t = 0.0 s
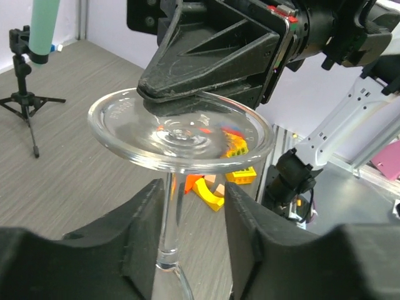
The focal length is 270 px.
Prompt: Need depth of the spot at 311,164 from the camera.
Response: Around 55.6 cm

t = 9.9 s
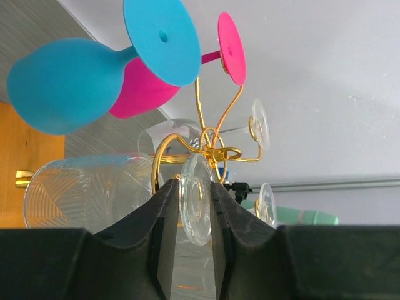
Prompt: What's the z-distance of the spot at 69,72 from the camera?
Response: Around 20.8 cm

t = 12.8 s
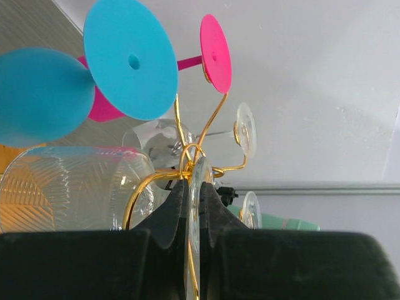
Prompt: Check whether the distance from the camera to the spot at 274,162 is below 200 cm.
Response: Yes

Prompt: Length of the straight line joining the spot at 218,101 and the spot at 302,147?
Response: Around 30.7 cm

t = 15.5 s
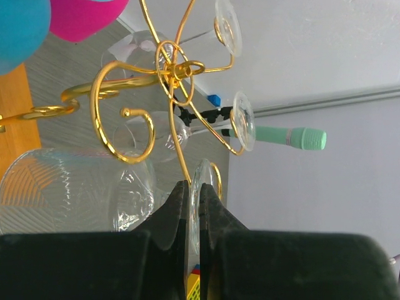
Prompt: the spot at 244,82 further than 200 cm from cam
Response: No

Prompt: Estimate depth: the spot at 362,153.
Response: Around 87.8 cm

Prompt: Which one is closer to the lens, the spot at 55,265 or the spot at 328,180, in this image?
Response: The spot at 55,265

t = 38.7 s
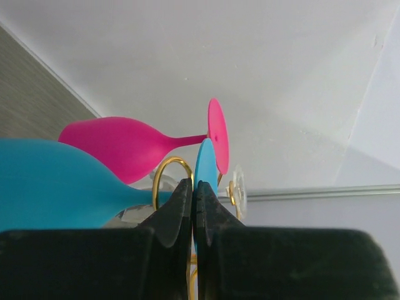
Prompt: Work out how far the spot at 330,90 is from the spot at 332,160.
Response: Around 34.4 cm

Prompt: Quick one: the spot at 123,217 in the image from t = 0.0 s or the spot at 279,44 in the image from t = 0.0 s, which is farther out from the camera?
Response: The spot at 279,44 in the image from t = 0.0 s

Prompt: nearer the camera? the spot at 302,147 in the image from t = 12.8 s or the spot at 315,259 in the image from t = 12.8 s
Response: The spot at 315,259 in the image from t = 12.8 s

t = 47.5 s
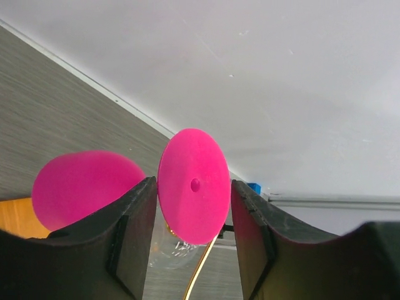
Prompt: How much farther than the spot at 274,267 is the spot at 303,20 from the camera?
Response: Around 25.8 cm

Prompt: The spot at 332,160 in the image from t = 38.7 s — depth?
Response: Around 83.4 cm

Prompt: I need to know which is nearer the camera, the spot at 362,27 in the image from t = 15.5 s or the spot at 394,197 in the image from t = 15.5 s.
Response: The spot at 362,27 in the image from t = 15.5 s

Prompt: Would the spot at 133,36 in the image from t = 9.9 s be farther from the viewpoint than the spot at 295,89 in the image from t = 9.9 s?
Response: No

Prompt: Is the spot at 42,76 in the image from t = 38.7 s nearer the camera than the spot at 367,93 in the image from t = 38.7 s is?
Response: Yes

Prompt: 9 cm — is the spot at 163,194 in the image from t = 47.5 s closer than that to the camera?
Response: No

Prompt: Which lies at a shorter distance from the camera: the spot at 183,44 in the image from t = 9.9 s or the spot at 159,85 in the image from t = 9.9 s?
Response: The spot at 183,44 in the image from t = 9.9 s

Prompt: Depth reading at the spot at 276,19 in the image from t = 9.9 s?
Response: Around 49.4 cm

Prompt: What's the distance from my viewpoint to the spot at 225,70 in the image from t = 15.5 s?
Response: Around 84.2 cm

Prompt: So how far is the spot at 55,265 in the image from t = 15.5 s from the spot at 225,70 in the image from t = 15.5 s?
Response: Around 85.7 cm

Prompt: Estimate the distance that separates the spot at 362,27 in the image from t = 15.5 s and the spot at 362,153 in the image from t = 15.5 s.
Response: Around 41.4 cm

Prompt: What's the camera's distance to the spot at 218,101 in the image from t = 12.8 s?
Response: Around 68.5 cm

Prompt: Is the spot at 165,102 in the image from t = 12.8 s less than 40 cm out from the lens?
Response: Yes

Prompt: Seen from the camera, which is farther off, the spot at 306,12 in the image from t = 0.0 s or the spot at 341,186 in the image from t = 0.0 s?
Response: The spot at 341,186 in the image from t = 0.0 s

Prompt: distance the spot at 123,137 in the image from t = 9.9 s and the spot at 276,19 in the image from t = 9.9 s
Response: Around 39.1 cm

